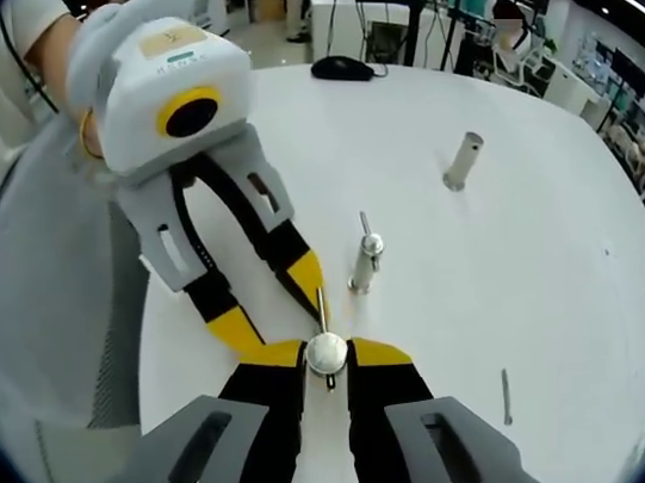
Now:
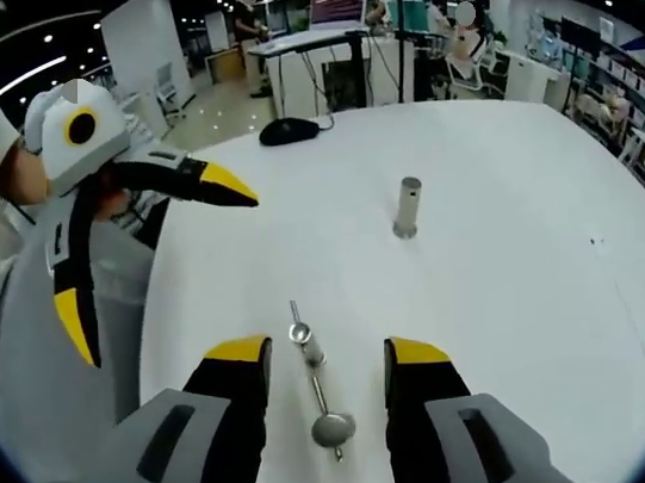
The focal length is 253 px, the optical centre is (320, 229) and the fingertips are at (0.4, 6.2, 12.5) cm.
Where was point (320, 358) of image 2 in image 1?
[366, 285]
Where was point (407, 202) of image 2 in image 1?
[465, 155]
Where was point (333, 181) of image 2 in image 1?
[386, 123]
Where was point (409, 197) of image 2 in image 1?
[469, 150]
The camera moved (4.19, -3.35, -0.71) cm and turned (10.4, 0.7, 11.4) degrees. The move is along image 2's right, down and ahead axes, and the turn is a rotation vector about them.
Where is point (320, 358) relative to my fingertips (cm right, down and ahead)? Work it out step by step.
In image 1: (366, 285)
Lens distortion: small
Without the rotation = (366, 285) rotated by (-10.4, -0.7, -11.4) degrees = (381, 324)
Disparity in x = 381 - 320 = 61 px
Pixels from centre = 381 - 320 = 61 px
Depth = (focal length * move right - pixels from centre * move ahead) / disparity = (253 * 4.19 - 61 * (-0.71)) / 61 = (1060.07 - (-43.31)) / 61 = 1103.38 / 61 = 18.1 cm
Right of the camera ~ 0.0 cm
Down from the camera ~ 10.2 cm
From the fingertips = (right, down, depth) - fingertips = (0.0, 10.2, 18.1) - (0.4, 6.2, 12.5) = (-0.4, 4.0, 5.6) cm
Between the fingers? no
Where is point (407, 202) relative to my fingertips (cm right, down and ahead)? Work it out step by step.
In image 1: (465, 155)
Lens distortion: too large to triangulate
Depth ~ 22.6 cm
Right of the camera ~ 8.1 cm
Down from the camera ~ -2.6 cm
From the fingertips = (right, down, depth) - fingertips = (8.1, -2.6, 22.6) - (0.4, 6.2, 12.5) = (7.7, -8.8, 10.1) cm
Between the fingers? no
